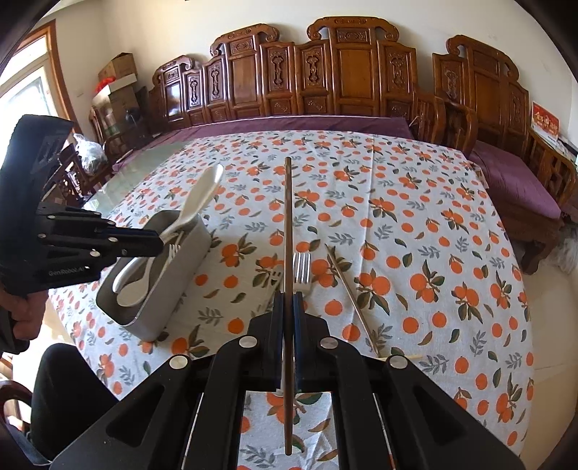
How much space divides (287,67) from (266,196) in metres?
1.13

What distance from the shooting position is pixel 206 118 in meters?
1.40

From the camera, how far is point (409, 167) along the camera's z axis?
43.8 centimetres

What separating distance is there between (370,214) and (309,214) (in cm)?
10.4

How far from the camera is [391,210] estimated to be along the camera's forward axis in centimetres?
34.9

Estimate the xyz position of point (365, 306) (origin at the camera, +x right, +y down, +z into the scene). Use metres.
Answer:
(0.092, 0.074, 0.246)

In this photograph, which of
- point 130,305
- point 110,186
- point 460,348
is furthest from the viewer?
point 110,186

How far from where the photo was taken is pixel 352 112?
1063mm

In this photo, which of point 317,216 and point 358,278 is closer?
point 358,278

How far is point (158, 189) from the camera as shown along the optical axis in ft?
1.76

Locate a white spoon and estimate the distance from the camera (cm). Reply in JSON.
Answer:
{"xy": [139, 284], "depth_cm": 29.5}

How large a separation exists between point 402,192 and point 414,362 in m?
0.31

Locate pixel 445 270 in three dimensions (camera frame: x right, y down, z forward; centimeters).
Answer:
(22.1, 3.8, 25.5)

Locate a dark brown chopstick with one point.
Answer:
(287, 224)

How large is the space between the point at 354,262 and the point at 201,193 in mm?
210

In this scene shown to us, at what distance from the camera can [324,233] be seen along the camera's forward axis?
0.34 metres

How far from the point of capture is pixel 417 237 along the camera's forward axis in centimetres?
30.1

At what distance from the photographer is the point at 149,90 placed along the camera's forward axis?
1.39m

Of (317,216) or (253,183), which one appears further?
(253,183)
